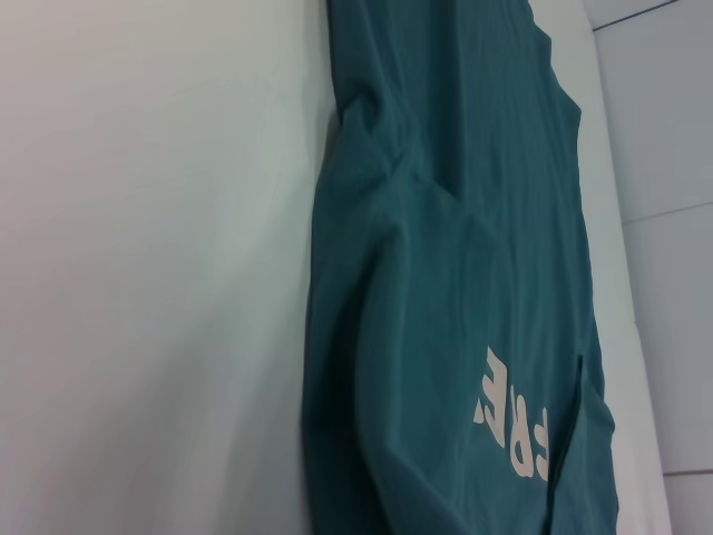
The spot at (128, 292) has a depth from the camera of 16 centimeters.
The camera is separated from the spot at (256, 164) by 22 centimeters.
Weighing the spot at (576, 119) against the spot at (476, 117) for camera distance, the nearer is the spot at (476, 117).
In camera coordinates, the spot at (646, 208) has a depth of 104 centimeters.
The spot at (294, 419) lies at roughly 21 centimeters from the camera.
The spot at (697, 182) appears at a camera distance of 101 centimeters.
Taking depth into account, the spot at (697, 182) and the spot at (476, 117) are 70 centimeters apart.
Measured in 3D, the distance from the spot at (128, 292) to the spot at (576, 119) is 71 centimeters.
